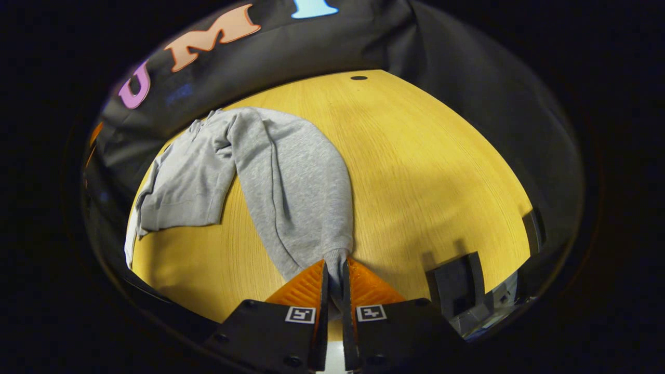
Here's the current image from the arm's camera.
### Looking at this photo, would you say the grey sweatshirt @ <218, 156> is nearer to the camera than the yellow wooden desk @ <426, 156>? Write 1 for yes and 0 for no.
0

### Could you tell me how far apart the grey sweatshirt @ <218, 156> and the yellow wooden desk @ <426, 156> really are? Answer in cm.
about 34.7 cm

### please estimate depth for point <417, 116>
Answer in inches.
about 9.7 in

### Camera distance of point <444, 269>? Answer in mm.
about 116 mm

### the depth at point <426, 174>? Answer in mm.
about 179 mm

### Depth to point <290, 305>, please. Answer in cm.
about 6.8 cm

